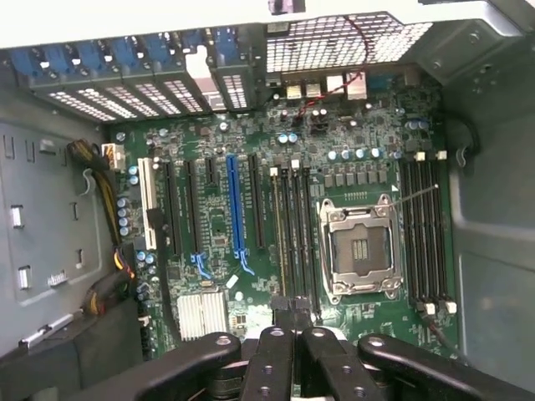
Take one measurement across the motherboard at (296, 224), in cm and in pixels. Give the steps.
True size ~ 31.7 cm
Opposite edges: (122, 235), (449, 215)
Apparent size = sqrt((449 - 122)**2 + (235 - 215)**2) = 328 px
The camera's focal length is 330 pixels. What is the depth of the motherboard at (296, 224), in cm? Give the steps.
Depth = focal length * true size / apparent size = 330 * 31.7 / 328 = 31.9 cm
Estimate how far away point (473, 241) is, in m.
0.292
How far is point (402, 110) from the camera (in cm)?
31.5
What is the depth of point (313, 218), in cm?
31.9
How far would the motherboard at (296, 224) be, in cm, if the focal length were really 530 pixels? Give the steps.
Depth = focal length * true size / apparent size = 530 * 31.7 / 328 = 51.2 cm
